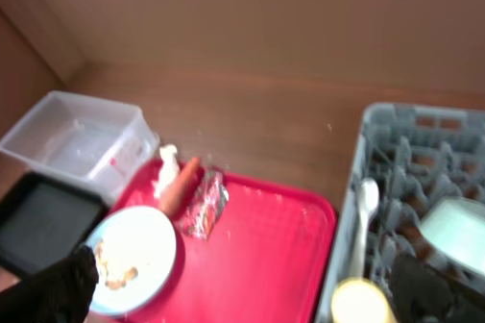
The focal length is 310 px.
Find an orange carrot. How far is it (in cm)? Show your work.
Location: (172, 196)
Edges: (164, 212), (193, 157)
Size in pixels = √((193 − 164)² + (212 − 157)²) = 62 px
True size ≈ 11.8 cm
Distance = focal length × true size / size in pixels = 310 × 11.8 / 62 = 59.0 cm
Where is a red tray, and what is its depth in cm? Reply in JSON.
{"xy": [244, 280], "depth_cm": 47.3}
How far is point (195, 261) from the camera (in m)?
0.509
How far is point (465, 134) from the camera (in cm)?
45.9
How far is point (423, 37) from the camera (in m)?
0.541
